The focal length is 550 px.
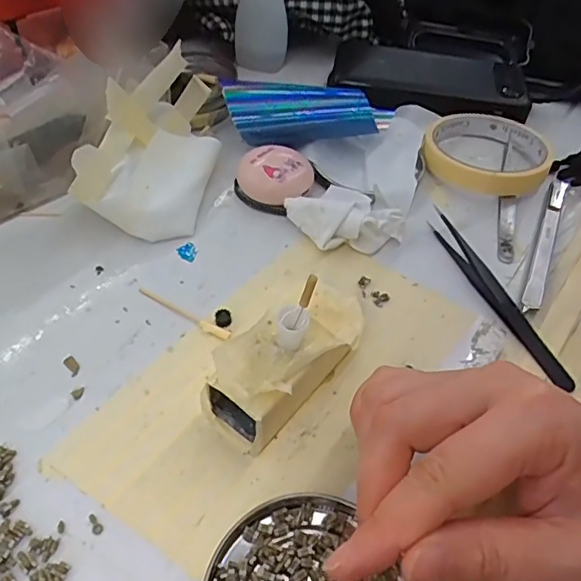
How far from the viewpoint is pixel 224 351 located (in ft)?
0.76

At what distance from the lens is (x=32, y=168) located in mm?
324

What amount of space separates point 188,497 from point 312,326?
3.58 inches

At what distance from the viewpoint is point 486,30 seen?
1.641 ft

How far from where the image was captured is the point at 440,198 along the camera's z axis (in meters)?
0.38

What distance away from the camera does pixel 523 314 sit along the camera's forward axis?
0.30 m

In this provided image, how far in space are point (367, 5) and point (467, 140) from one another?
150 mm

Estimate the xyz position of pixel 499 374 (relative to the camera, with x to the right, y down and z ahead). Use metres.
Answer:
(0.075, 0.030, 0.196)

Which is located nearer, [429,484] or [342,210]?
[429,484]

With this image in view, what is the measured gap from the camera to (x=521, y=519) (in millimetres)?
180

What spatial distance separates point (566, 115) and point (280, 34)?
25.3cm

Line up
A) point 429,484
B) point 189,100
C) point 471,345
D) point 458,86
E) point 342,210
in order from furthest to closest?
1. point 458,86
2. point 189,100
3. point 342,210
4. point 471,345
5. point 429,484

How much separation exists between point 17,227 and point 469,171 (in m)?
0.29

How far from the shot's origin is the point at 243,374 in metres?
0.23

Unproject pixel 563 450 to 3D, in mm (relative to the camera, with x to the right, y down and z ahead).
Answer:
(85, 50, 171)

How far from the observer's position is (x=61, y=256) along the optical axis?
0.32 metres

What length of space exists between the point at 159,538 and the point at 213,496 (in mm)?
26

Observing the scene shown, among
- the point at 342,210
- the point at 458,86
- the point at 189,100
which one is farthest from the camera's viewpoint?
the point at 458,86

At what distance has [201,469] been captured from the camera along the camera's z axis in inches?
9.39

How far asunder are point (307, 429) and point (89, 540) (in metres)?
0.10

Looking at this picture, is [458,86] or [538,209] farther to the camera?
[458,86]

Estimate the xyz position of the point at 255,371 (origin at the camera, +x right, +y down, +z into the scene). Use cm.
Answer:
(-1.5, 3.5, 23.4)

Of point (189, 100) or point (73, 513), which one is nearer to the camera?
point (73, 513)
